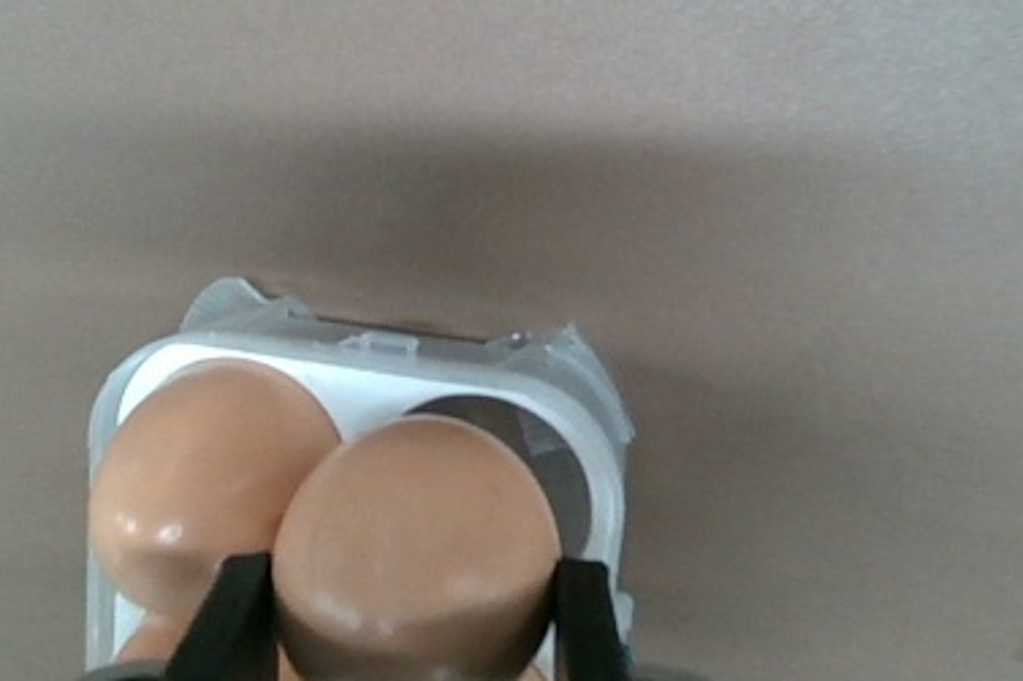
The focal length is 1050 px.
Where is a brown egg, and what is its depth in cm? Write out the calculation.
Pixel: (413, 560)
Edge pixels: (275, 573), (552, 573)
Apparent size = 552 − 275 = 277 px
Actual size ≈ 3.9 cm
Depth = focal length × actual size ÷ apparent size = 1050 × 3.9 ÷ 277 = 14.8 cm
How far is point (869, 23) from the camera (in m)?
0.197
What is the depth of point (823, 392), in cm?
20.8
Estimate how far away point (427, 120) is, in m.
0.215
